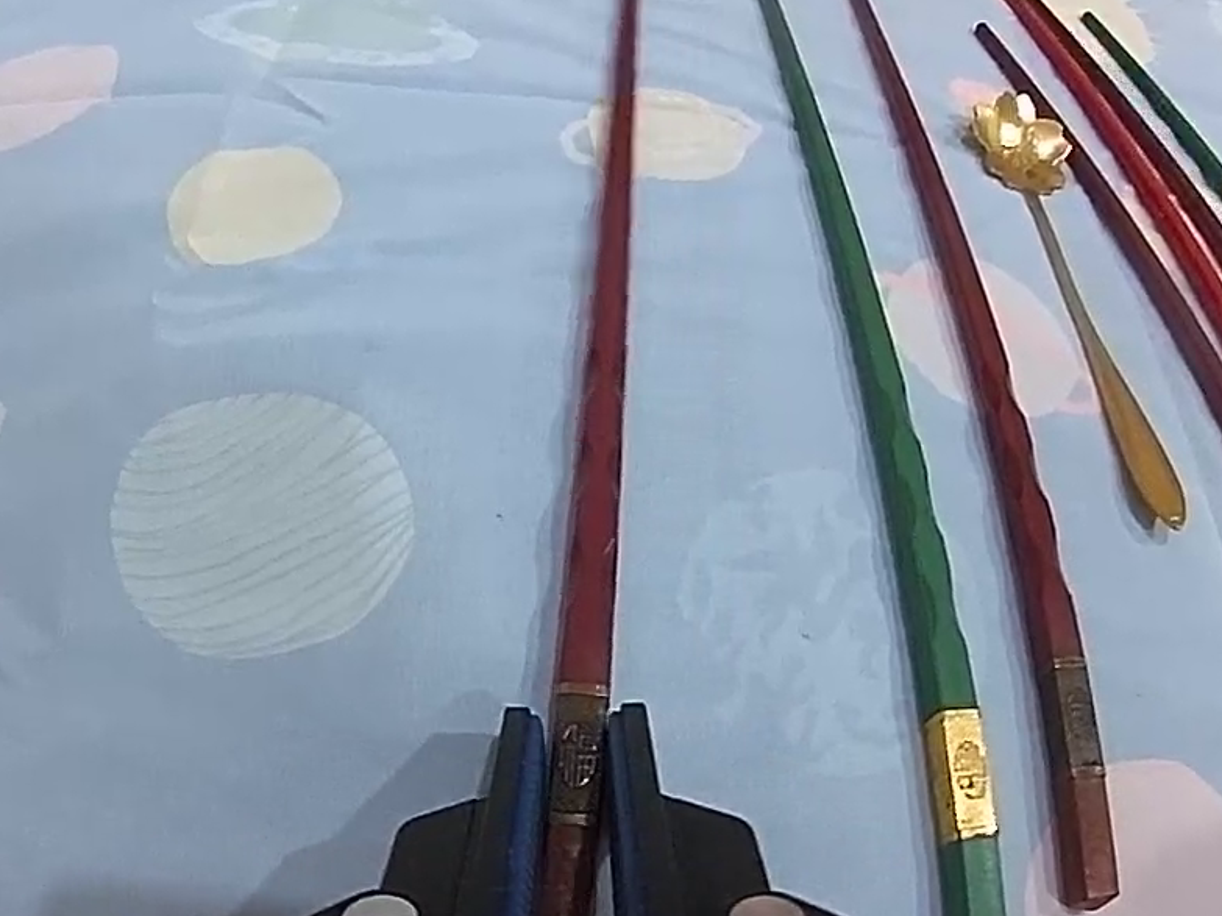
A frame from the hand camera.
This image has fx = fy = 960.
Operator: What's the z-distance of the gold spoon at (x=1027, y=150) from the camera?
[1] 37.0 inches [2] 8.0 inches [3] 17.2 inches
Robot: [2]
